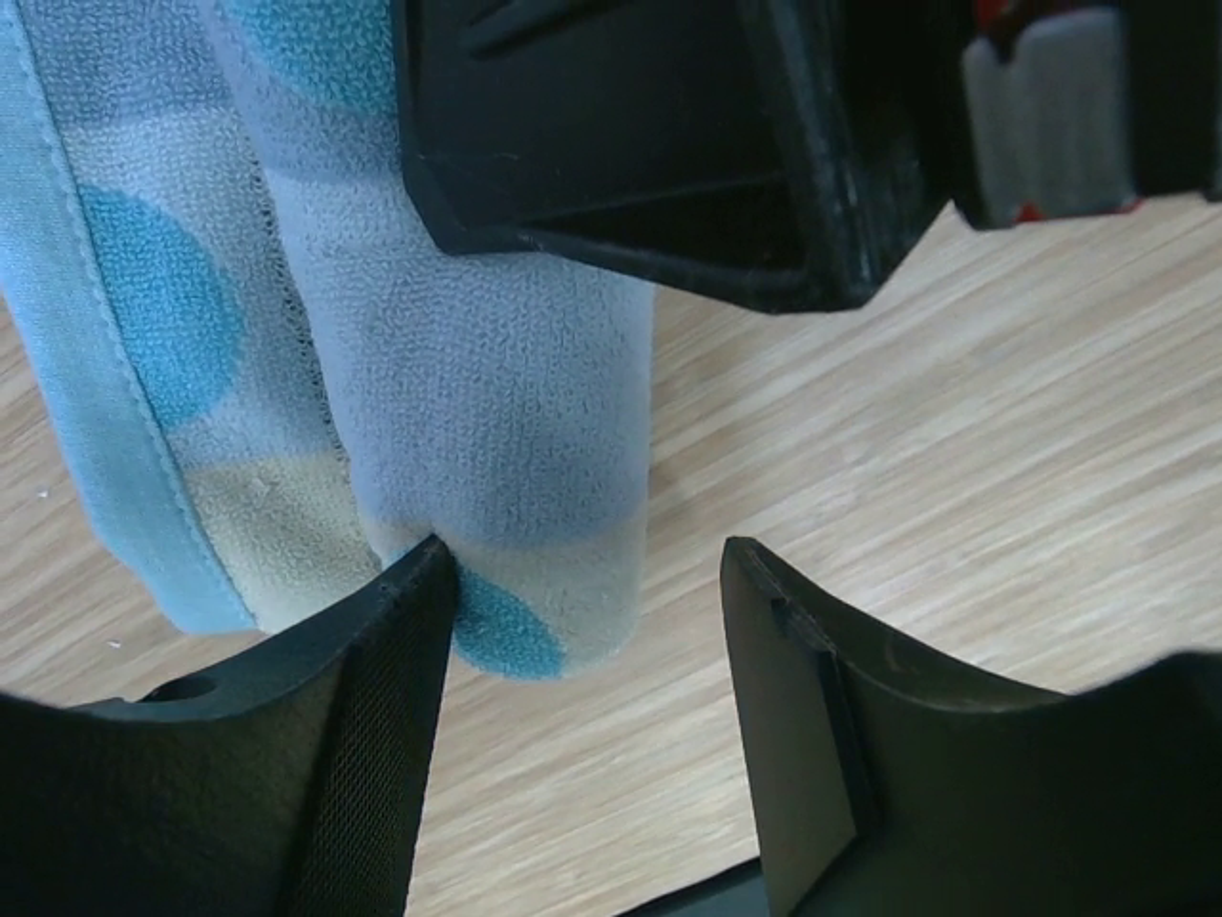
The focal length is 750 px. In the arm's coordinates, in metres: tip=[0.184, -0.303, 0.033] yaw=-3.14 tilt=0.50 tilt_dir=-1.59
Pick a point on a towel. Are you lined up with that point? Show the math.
Towel: pixel (291, 392)
Going straight down, the gripper lands at: (595, 554)
Offset right in the image ≈ -0.055 m
Offset up in the image ≈ 0.033 m
Image right, in the arm's axes = (cos(yaw), sin(yaw)) = (cos(-3.14), sin(-3.14)) = (-1.000, -0.002)
Image up, in the arm's axes = (-sin(yaw), cos(yaw)) = (0.002, -1.000)
Move = offset right × image right + offset up × image up = -0.055 × (-1.000, -0.002) + 0.033 × (0.002, -1.000) = (0.055, -0.033) m
Target = tip + move = (0.184, -0.303) + (0.055, -0.033) = (0.239, -0.336) m
Distance to move = √(0.055² + (-0.033)²) = 0.064 m
Lined up (within 0.02 m)? 0.064 ≥ 0.02, so no
